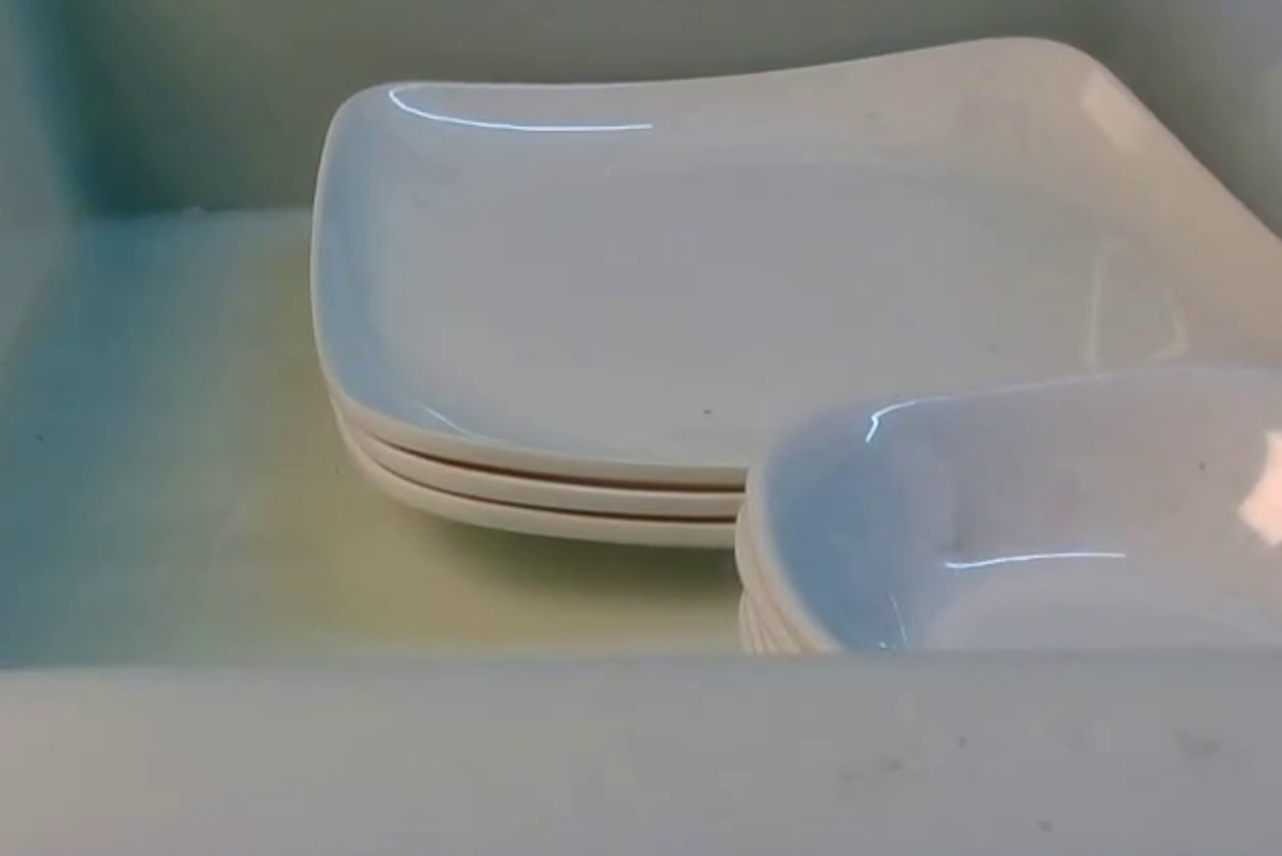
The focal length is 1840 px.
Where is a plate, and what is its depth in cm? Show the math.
Pixel: (646, 264)
Opposite edges: (315, 303), (1268, 231)
Size in pixels = sqrt((1268 - 315)^2 + (303 - 231)^2) = 956 px
Real size ≈ 23.3 cm
Depth = focal length * real size / size in pixels = 1840 * 23.3 / 956 = 44.8 cm
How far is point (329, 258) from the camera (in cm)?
46.5
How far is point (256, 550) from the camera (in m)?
0.43
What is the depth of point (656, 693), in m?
0.13
